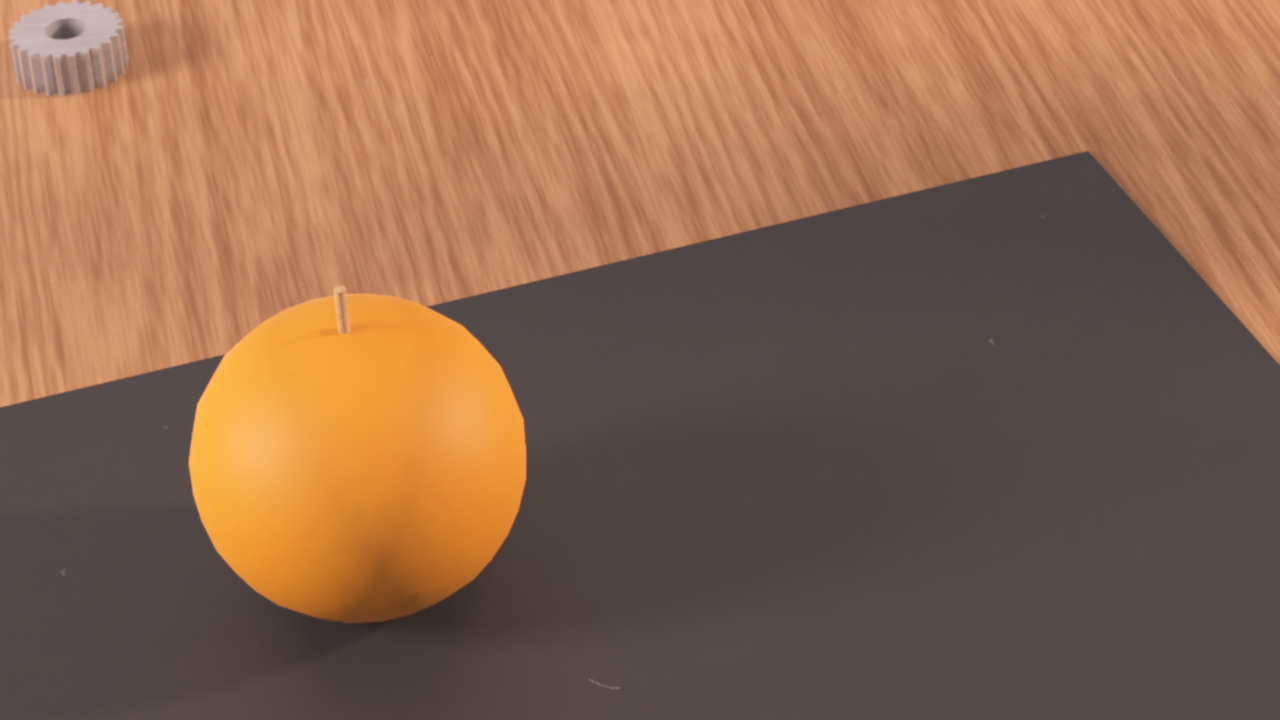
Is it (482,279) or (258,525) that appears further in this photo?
(482,279)

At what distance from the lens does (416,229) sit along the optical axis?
875mm

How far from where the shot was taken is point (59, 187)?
0.898m

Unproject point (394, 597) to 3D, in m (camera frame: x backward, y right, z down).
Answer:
(-0.724, -0.050, 0.048)

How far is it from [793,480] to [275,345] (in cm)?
12.6

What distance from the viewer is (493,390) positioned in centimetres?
73.0

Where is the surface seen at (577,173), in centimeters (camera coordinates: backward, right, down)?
(-89.2, -1.6, -4.7)

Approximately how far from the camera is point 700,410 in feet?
2.645

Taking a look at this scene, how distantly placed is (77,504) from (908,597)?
0.186m

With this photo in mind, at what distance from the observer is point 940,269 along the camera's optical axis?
84.8 centimetres

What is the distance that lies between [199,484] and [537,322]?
5.19 inches

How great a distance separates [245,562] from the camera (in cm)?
72.6

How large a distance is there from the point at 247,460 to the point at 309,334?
0.097ft

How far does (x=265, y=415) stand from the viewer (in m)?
0.715

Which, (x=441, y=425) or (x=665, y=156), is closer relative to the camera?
(x=441, y=425)

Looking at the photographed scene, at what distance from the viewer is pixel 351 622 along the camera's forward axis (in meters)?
0.738

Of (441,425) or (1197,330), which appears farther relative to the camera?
(1197,330)
